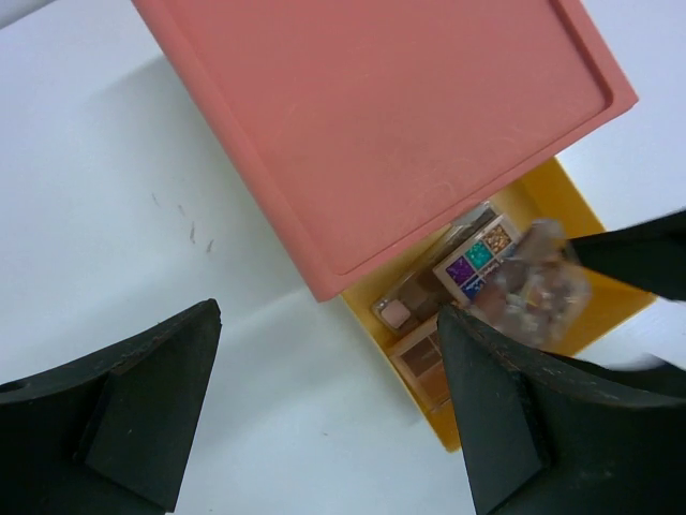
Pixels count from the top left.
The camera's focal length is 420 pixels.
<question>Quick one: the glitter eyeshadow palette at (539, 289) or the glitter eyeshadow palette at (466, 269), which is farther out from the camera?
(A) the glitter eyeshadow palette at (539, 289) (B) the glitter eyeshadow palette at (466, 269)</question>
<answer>B</answer>
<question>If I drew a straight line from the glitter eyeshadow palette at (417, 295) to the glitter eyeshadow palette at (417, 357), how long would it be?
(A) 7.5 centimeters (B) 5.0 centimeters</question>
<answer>B</answer>
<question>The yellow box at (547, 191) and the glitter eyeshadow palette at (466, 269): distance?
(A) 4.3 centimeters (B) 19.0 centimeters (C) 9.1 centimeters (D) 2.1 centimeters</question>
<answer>C</answer>
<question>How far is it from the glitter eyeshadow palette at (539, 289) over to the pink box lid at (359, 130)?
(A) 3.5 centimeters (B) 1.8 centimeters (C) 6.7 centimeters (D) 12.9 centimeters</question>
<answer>D</answer>
